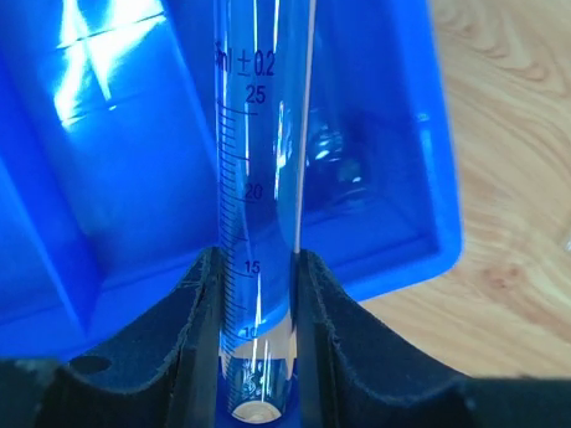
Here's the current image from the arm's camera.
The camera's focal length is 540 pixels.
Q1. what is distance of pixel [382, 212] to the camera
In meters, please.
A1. 0.279 meters

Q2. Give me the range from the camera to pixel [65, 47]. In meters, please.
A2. 0.251 meters

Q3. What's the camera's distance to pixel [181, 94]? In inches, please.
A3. 10.6 inches

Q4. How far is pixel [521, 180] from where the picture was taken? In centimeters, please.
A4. 32.6 centimeters

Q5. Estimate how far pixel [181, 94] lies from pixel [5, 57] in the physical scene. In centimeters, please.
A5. 8.5 centimeters

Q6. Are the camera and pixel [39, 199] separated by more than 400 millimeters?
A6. No

